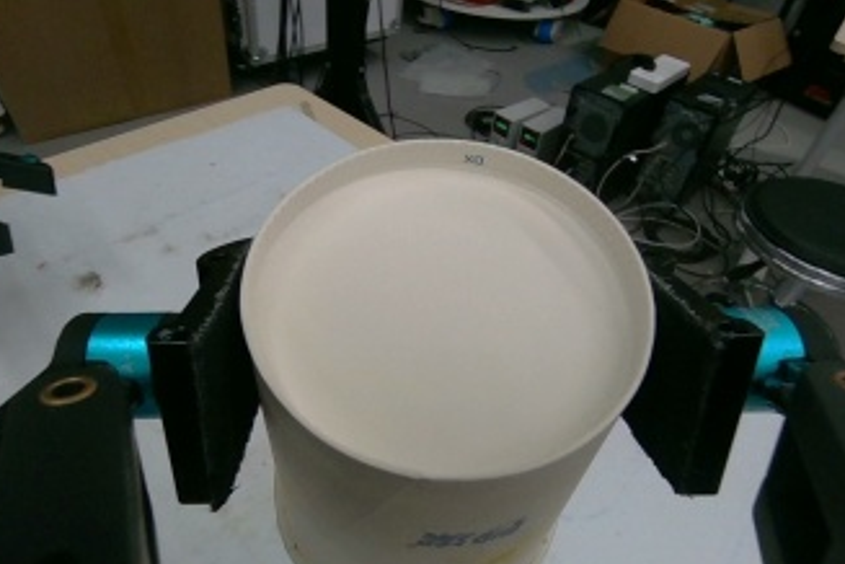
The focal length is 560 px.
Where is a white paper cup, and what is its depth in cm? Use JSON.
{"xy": [448, 293], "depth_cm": 8.9}
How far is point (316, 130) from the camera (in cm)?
70.3
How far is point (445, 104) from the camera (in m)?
2.262
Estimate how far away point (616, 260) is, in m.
0.091
